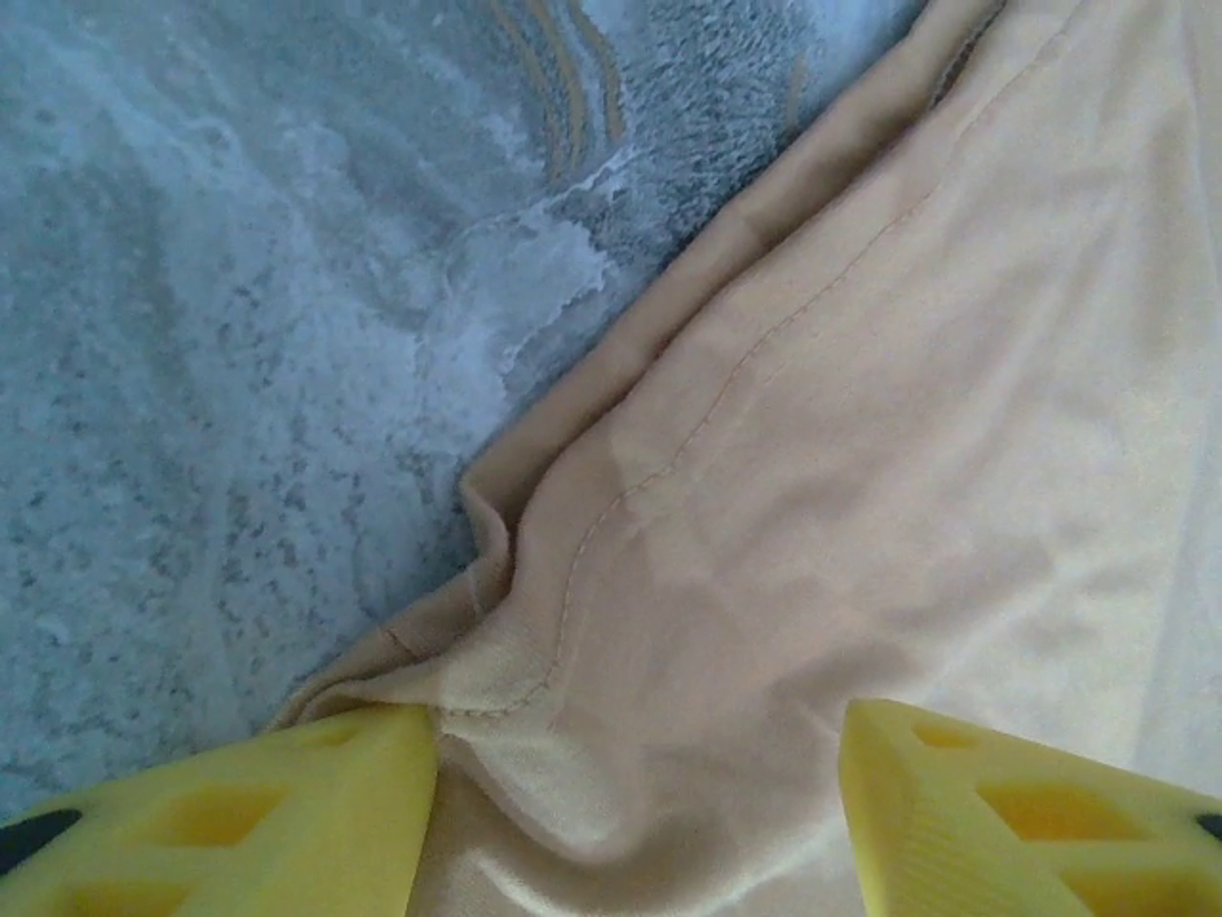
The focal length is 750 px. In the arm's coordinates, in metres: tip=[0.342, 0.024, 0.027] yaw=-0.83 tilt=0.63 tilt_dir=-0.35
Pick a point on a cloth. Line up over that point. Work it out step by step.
Cloth: pixel (884, 449)
Spot straight below the gripper: (577, 697)
Offset right in the image ≈ 0.061 m
Offset up in the image ≈ 0.030 m
Image right, in the arm's axes = (cos(yaw), sin(yaw)) = (cos(-0.83), sin(-0.83)) = (0.675, -0.738)
Image up, in the arm's axes = (-sin(yaw), cos(yaw)) = (0.738, 0.675)
Move = offset right × image right + offset up × image up = 0.061 × (0.675, -0.738) + 0.030 × (0.738, 0.675) = (0.063, -0.025) m
Goal = tip + move = (0.342, 0.024) + (0.063, -0.025) = (0.405, -0.001) m
Length of the move = √(0.063² + (-0.025)²) = 0.068 m
Lined up to begin with (within 0.02 m)? 0.068 ≥ 0.02, so no
